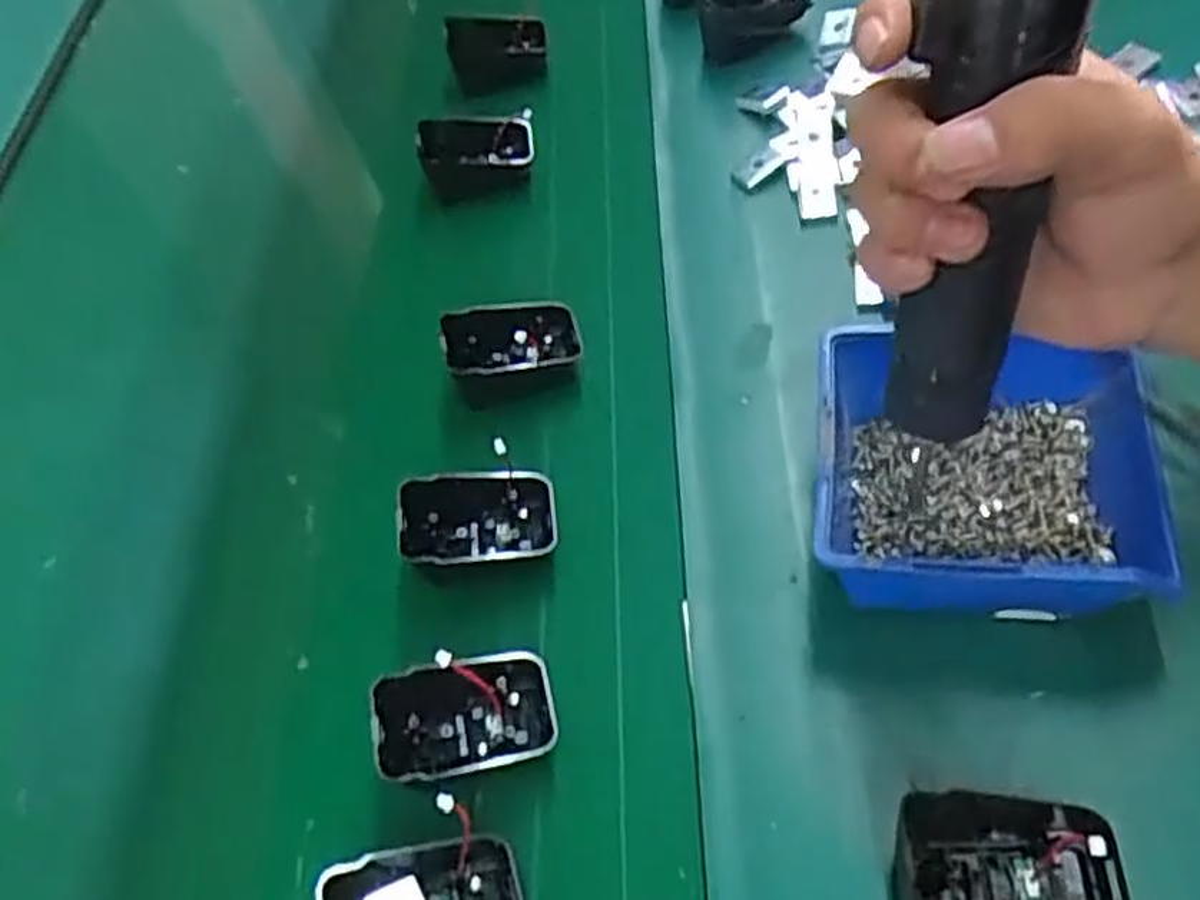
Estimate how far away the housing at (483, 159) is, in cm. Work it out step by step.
Opposite edges: (418, 157), (535, 157)
Actual size ~ 7.3 cm
Size in the image = 535 - 418 = 117 px
Focal length ~ 950 px
Distance = focal length * actual size / size in the image = 950 * 7.3 / 117 = 59.3 cm
